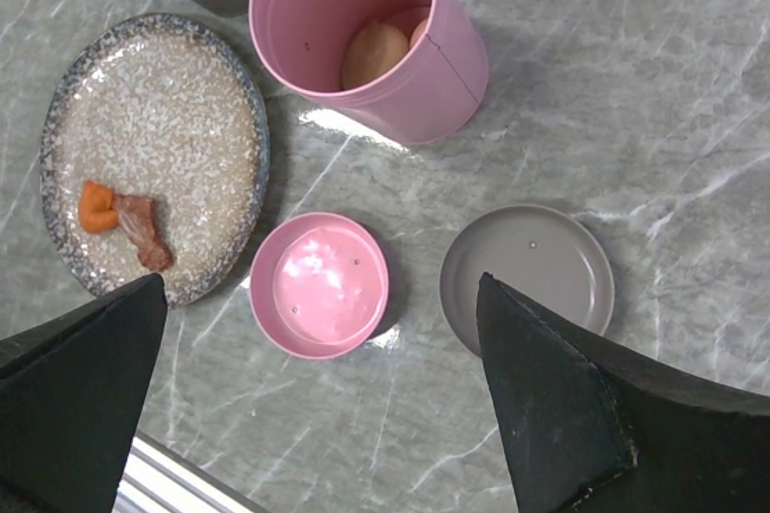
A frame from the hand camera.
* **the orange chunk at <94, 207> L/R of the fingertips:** Left.
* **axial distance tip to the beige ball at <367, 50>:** 0.265 m.
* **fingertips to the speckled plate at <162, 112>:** 0.411 m.
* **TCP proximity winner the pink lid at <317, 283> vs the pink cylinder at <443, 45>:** The pink cylinder.
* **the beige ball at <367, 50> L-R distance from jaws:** 0.025 m to the right.
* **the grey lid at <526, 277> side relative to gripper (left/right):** Right.
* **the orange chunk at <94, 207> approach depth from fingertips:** 0.259 m.
